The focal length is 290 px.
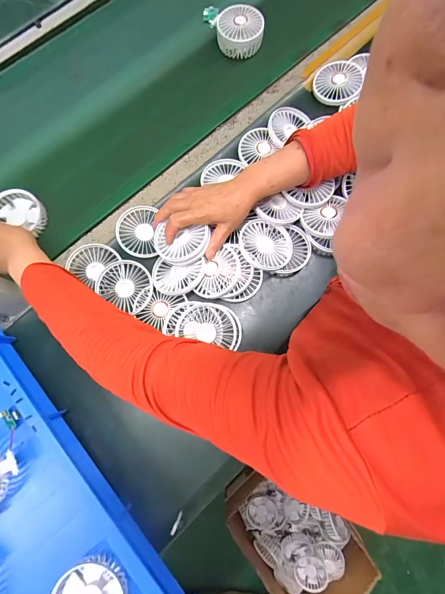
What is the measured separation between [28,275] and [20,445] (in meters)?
0.252

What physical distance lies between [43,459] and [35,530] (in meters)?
0.090

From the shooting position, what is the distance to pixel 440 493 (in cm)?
13.4

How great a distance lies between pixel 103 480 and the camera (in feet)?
1.302

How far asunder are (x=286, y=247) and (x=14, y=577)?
596 millimetres

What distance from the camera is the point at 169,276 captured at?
1.502ft

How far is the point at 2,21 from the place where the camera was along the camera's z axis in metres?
0.554

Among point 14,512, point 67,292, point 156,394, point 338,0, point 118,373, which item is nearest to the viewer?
point 156,394

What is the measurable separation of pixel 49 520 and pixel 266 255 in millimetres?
491

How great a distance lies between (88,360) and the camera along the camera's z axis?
0.300 m

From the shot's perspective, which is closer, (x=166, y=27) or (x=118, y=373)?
(x=118, y=373)

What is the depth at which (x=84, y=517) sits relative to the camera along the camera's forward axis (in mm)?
398

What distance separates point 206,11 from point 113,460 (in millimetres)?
839

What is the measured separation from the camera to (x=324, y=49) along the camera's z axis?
0.551 m

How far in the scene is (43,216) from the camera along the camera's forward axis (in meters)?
0.482

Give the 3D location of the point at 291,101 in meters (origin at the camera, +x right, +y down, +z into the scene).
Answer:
(0.123, -0.347, 0.510)

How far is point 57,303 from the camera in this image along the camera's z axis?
1.061ft

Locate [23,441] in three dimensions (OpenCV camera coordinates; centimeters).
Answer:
(-28.6, 20.7, 41.2)

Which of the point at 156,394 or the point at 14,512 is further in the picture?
the point at 14,512

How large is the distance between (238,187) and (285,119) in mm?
214

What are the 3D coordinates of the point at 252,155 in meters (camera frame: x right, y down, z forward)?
(0.052, -0.246, 0.502)

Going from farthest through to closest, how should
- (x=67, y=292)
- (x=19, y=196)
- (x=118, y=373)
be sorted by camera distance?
(x=19, y=196), (x=67, y=292), (x=118, y=373)
